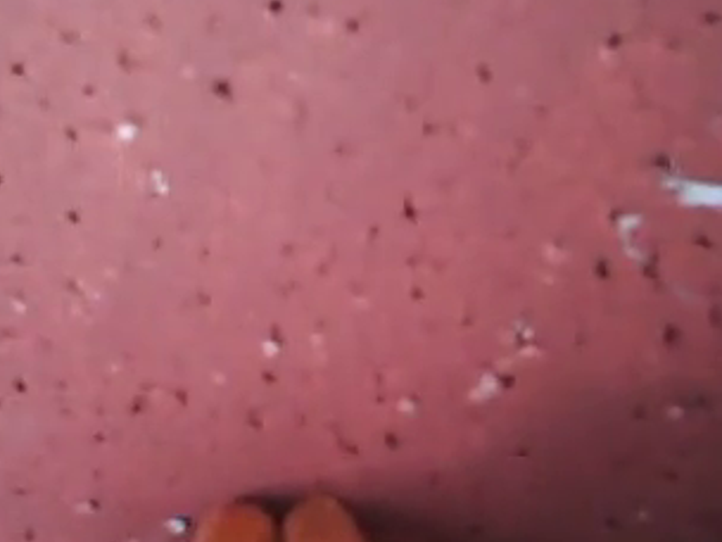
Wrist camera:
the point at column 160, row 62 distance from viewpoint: 10.1 centimeters.
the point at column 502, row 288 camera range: 10.6 centimeters.
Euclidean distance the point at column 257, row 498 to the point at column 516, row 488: 2.6 centimeters.
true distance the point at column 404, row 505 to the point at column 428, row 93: 4.2 centimeters.
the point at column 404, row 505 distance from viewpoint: 11.7 centimeters.
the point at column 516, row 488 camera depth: 11.4 centimeters.
